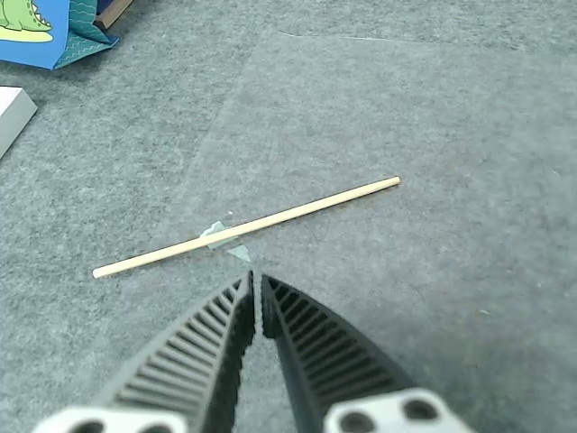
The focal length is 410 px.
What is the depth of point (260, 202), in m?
0.26
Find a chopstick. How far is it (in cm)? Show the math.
Pixel: (248, 226)
Endpoints: (93, 274), (399, 181)
Span in pixels = √((399 - 93)² + (274 - 181)²) = 320 px
Real span ≈ 19.3 cm
Distance from the camera = focal length · real span / span in pixels = 410 · 19.3 / 320 = 24.7 cm
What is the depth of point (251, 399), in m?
0.20
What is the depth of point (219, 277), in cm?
23.3
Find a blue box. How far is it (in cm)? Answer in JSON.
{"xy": [54, 31], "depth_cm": 32.8}
